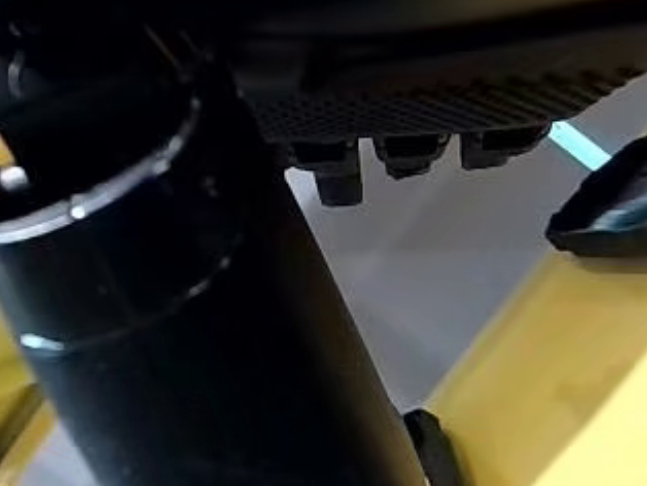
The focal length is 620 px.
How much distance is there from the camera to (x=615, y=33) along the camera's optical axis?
2.37 inches

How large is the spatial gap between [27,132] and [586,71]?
0.187ft

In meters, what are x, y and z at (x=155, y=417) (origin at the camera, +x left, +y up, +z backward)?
(0.018, -0.018, -0.064)

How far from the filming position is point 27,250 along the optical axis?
0.060 metres

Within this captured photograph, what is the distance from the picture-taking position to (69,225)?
58mm

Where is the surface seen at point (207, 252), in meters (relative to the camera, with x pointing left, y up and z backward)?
(0.011, -0.001, -0.061)

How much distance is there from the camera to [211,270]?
2.41 inches

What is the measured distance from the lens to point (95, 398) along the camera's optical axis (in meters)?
0.065

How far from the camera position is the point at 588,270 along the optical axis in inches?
22.40

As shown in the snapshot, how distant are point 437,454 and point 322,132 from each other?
47.3 cm

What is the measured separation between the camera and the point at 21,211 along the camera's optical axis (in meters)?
0.063

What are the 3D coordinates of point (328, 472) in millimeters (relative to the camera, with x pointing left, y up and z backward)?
(-1, -26, -68)

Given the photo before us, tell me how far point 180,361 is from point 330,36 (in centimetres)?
3.5

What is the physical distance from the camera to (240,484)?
0.067 m

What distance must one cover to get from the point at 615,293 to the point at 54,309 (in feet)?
1.613

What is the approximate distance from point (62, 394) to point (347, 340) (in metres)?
0.032

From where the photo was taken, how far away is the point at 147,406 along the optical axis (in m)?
0.064

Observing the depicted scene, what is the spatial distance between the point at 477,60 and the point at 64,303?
0.156ft
